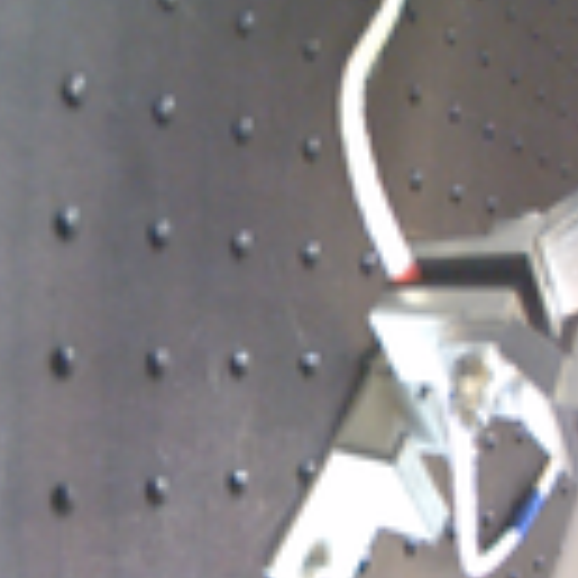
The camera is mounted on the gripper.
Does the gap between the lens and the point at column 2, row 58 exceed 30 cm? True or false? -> false
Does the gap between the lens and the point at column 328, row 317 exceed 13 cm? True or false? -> true
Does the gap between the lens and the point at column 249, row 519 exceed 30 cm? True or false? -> false
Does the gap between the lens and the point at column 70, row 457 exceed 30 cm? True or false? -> false
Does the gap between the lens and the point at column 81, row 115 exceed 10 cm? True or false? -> true
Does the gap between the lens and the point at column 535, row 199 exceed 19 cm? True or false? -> true
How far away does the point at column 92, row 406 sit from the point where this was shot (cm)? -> 14.0 cm
